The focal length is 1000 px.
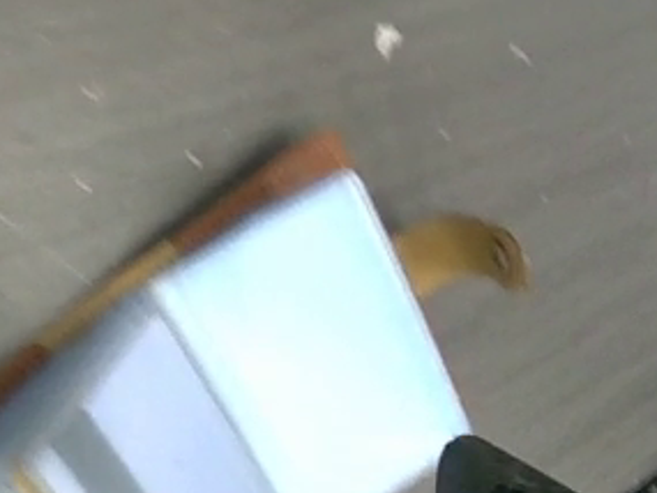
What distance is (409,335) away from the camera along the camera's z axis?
274 millimetres

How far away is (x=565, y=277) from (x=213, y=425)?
17.9cm

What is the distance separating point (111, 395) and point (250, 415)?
0.144 feet

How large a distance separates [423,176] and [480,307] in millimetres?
52

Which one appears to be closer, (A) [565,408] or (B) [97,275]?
(B) [97,275]

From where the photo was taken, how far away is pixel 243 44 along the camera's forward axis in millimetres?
275

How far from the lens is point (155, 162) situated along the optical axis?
25.6cm

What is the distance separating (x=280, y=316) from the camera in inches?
10.11

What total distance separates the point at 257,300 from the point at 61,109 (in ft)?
0.22

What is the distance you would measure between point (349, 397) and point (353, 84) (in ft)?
0.31

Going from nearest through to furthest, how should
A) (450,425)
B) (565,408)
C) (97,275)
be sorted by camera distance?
(97,275) < (450,425) < (565,408)

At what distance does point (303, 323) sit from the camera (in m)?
0.26

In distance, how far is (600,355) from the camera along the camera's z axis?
1.286 ft

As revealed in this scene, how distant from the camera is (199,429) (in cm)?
23.8

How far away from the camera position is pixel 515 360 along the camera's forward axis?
0.36 meters

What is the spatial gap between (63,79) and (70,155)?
0.060ft

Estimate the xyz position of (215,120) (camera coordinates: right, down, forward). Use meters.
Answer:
(-0.031, -0.033, 0.269)

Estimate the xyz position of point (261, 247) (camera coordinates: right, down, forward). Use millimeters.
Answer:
(-18, 1, 252)

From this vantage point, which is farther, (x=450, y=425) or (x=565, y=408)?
(x=565, y=408)

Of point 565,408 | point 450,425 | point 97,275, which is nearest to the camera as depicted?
point 97,275

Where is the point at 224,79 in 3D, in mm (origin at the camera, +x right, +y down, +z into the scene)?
(-29, -44, 271)

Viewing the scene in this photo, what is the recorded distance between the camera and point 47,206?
234 millimetres
